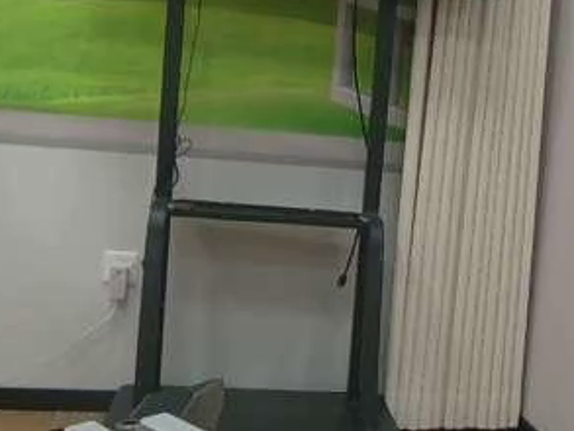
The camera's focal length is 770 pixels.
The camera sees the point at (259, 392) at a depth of 202 cm.
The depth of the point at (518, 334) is 202 cm.
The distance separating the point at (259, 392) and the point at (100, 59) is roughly 94 cm.
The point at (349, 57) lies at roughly 203 cm from the camera.
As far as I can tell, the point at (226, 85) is 200 cm from the camera.
